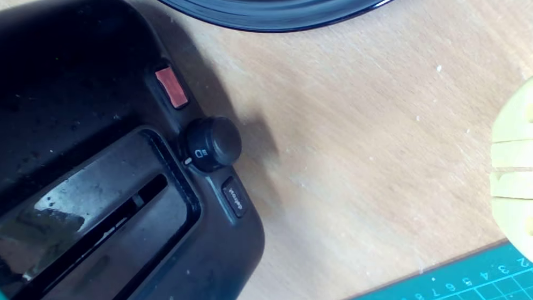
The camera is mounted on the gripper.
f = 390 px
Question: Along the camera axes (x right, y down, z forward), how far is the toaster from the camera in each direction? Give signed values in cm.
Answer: -11.0, -4.6, 19.8

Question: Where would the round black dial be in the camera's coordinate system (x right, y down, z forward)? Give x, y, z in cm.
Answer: -3.7, -2.0, 25.6

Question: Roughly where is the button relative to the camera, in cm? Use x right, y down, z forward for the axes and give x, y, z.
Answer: -2.7, 1.6, 29.0

